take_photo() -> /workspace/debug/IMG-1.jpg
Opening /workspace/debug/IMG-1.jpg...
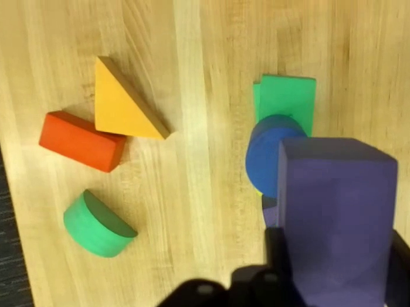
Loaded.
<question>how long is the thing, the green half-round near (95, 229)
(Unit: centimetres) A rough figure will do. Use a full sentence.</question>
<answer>The length of the green half-round near (95, 229) is about 8 centimetres.</answer>
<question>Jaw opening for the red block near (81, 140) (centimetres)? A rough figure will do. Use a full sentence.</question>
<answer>In reality, the red block near (81, 140) is 4 centimetres wide.</answer>
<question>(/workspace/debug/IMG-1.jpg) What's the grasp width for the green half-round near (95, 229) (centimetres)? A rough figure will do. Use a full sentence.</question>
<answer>In reality, the green half-round near (95, 229) is 5 centimetres wide.</answer>
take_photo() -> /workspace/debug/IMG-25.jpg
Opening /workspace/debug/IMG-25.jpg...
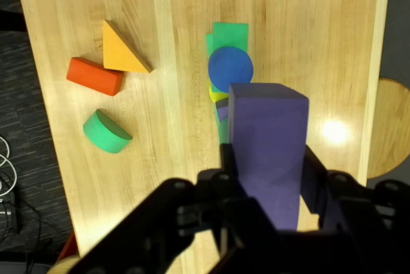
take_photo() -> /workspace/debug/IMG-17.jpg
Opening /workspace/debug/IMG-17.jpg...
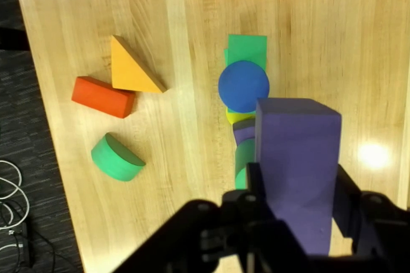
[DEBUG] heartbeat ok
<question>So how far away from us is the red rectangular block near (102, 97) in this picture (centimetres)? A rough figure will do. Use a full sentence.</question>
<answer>Along the camera's viewing axis, the red rectangular block near (102, 97) is 45 centimetres out.</answer>
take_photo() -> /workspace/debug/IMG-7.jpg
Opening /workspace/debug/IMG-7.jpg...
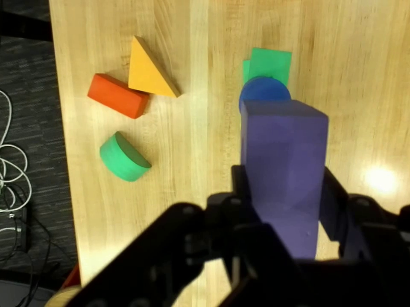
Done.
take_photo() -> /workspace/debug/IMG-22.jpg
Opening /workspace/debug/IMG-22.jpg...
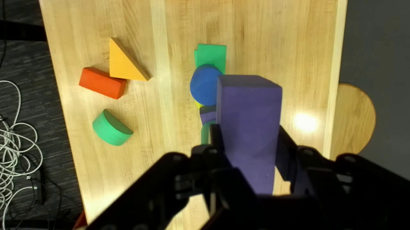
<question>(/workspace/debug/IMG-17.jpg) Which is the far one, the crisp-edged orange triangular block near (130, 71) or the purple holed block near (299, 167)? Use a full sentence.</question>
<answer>Between the crisp-edged orange triangular block near (130, 71) and the purple holed block near (299, 167), the greater distance from the camera belongs to the crisp-edged orange triangular block.</answer>
